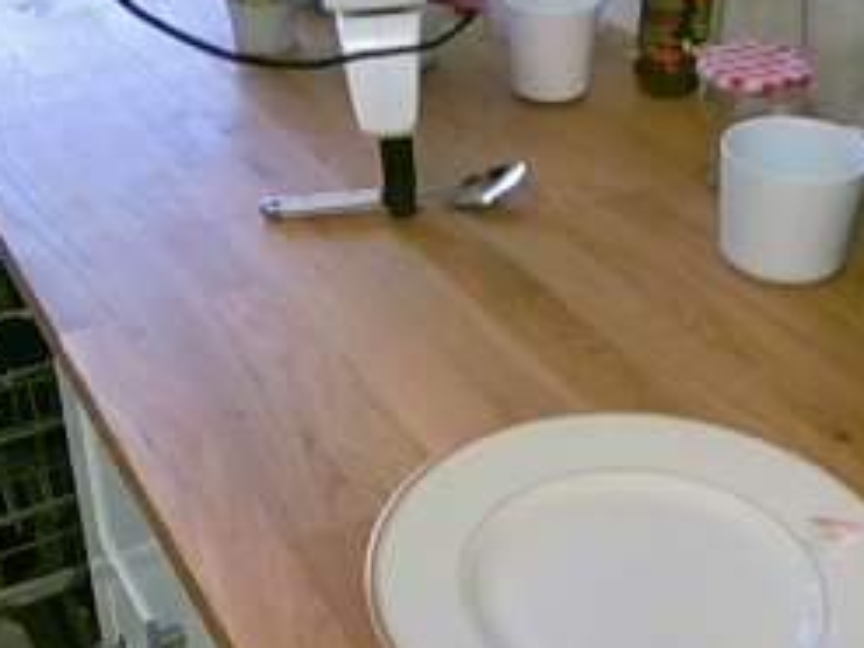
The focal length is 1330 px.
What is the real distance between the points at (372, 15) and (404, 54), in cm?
3.1
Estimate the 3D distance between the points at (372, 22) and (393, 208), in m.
0.169
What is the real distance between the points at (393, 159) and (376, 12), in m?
0.128
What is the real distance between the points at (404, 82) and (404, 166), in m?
0.110
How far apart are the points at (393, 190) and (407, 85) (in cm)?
12.8
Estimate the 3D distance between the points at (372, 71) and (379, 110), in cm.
2.5
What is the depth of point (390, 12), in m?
0.819
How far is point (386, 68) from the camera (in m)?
0.820
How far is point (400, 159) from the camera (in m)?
0.923
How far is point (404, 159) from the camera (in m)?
0.923
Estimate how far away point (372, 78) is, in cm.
82.3
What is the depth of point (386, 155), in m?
0.921
